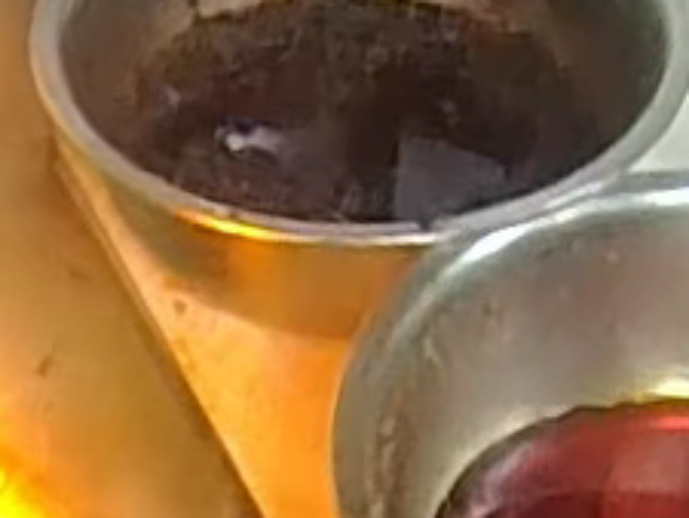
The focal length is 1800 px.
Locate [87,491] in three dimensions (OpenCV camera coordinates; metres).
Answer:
(-0.153, 0.139, 1.070)

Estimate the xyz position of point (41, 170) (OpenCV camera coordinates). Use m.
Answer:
(-0.205, -0.060, 1.212)

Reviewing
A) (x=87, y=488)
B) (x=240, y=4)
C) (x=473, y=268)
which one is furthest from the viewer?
(x=240, y=4)

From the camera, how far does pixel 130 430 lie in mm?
1091

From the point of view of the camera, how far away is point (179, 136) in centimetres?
115.8

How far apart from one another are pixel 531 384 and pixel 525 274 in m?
0.068

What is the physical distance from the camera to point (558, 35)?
3.979 feet

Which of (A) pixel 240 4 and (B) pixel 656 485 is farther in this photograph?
(A) pixel 240 4

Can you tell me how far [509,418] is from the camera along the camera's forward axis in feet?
3.198

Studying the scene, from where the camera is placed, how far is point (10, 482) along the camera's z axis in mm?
751

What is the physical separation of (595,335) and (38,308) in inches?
14.71

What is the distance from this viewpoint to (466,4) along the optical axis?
4.050 feet

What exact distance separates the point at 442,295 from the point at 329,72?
0.353 meters

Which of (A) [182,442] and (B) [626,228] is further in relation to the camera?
(A) [182,442]

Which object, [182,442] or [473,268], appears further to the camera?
[182,442]

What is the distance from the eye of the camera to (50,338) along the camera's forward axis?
44.62 inches

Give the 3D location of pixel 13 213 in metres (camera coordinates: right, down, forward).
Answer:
(-0.221, -0.031, 1.200)

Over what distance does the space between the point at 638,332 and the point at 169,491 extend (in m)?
0.291

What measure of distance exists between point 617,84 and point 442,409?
1.173ft

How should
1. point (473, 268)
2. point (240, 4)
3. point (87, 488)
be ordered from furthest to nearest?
1. point (240, 4)
2. point (87, 488)
3. point (473, 268)

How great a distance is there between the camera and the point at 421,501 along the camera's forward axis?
933 mm

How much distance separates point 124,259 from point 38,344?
79 millimetres

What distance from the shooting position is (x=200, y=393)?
106.6 centimetres
